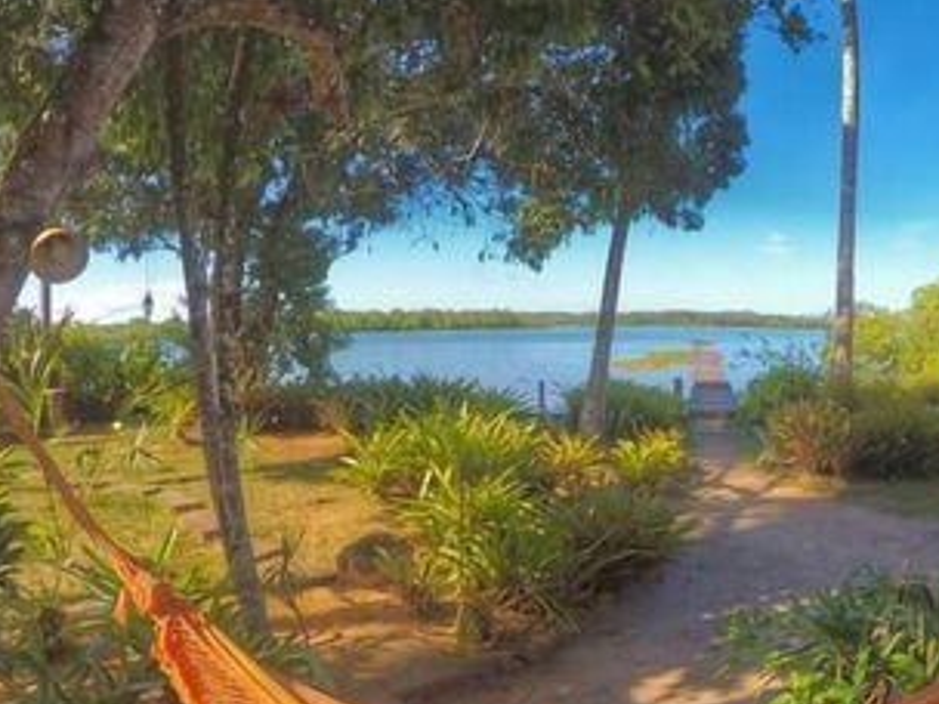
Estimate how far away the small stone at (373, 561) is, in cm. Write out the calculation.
Opposite edges: (336, 557), (409, 557)
Actual size ≈ 32.4 cm
Size in pixels = 409 - 336 = 73 px
Focal length ≈ 950 px
Depth = focal length * actual size / size in pixels = 950 * 32.4 / 73 = 421.6 cm
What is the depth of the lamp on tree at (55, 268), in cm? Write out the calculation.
Opposite edges: (88, 243), (39, 318)
Actual size ≈ 18.4 cm
Size in pixels = sqrt((88 - 39)^2 + (318 - 243)^2) = 90 px
Depth = focal length * actual size / size in pixels = 950 * 18.4 / 90 = 194.2 cm
